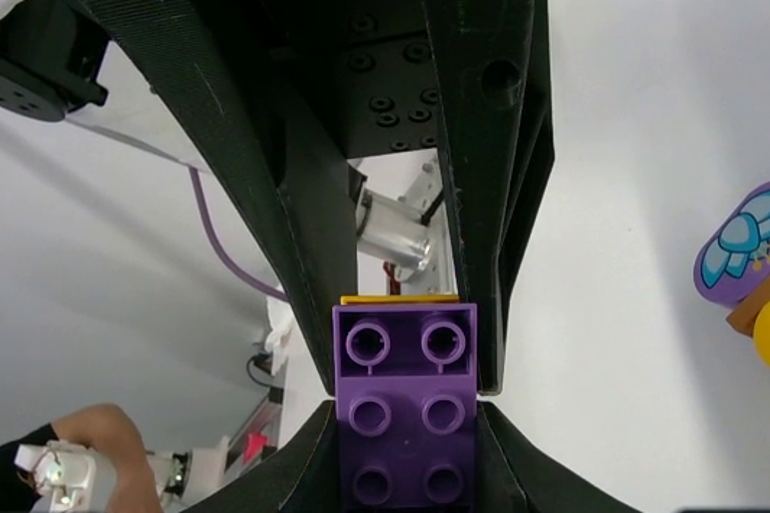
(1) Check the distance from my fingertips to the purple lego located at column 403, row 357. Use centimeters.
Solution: 2.7
